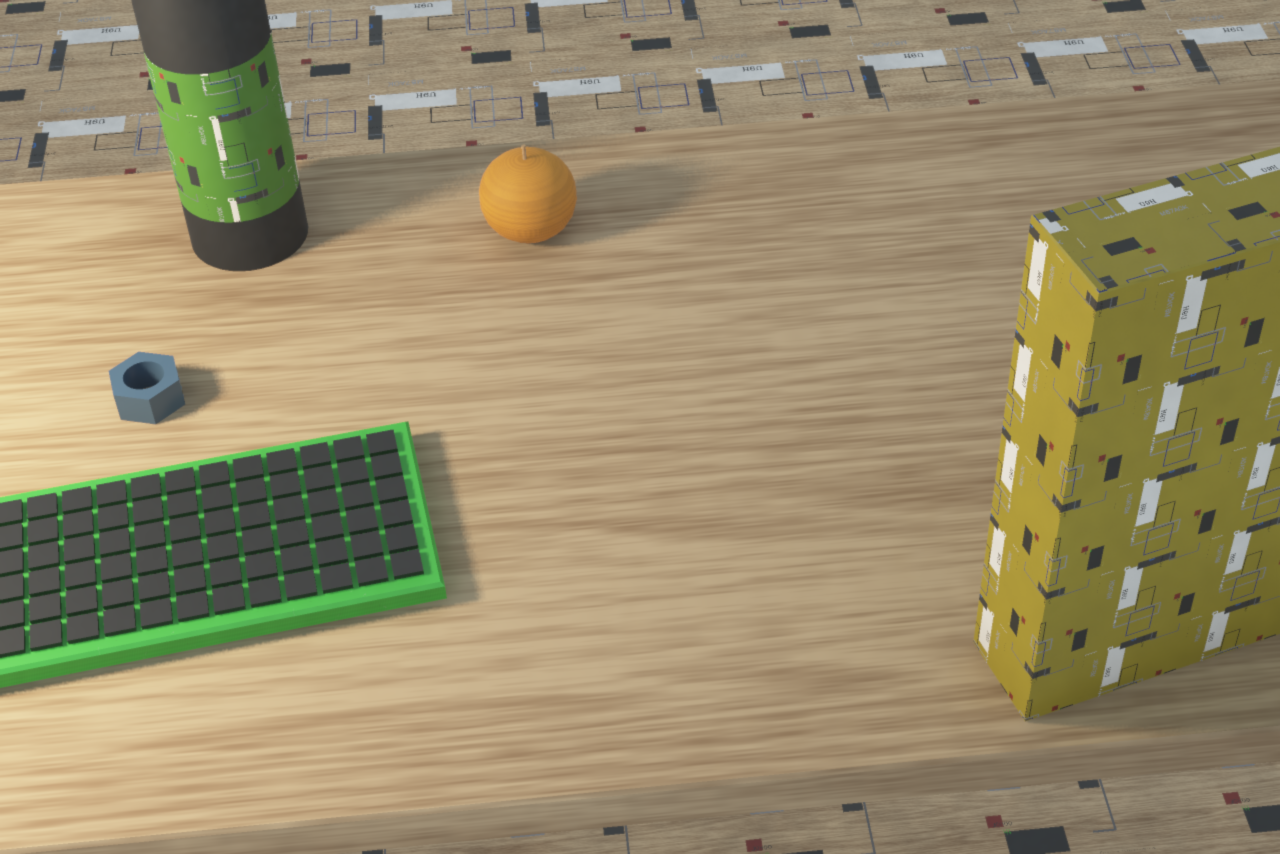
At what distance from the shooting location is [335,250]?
1.27m

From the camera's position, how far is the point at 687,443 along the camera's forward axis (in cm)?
113.3

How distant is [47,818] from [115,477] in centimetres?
21.9

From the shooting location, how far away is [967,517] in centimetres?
108.5

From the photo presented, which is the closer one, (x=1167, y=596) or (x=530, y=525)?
(x=1167, y=596)

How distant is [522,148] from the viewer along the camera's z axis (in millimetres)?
1229

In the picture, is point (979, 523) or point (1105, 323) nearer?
point (1105, 323)

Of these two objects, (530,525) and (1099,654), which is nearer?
(1099,654)

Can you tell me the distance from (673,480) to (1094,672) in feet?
0.86

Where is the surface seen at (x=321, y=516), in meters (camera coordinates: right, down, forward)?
(-0.174, 0.049, 1.078)

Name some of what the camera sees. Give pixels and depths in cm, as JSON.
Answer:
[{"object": "nut", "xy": [143, 377], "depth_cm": 117.5}]

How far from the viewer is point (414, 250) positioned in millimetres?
1266

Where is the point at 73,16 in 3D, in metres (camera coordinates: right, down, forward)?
(-0.776, -0.562, 2.696)

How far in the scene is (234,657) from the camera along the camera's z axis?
3.381 feet

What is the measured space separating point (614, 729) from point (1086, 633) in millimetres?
238

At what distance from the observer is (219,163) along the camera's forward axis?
1.20m

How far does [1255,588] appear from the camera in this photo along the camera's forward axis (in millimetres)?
980

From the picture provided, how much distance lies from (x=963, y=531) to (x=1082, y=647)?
0.14 metres
